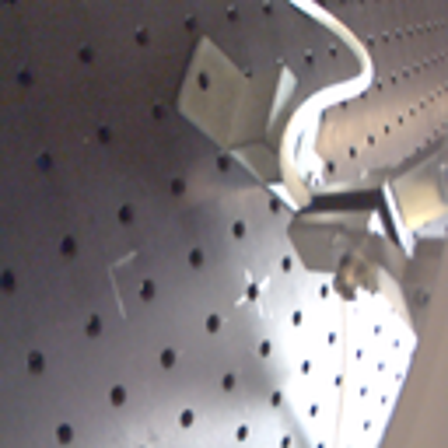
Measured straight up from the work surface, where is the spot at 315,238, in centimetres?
~5.3 cm
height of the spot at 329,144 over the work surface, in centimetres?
~0.0 cm
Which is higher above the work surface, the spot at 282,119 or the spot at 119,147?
the spot at 282,119
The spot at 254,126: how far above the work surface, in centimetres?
~2.0 cm
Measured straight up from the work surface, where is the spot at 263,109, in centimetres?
~2.3 cm
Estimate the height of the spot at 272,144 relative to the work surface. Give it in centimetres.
~2.8 cm
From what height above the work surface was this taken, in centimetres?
~13.5 cm
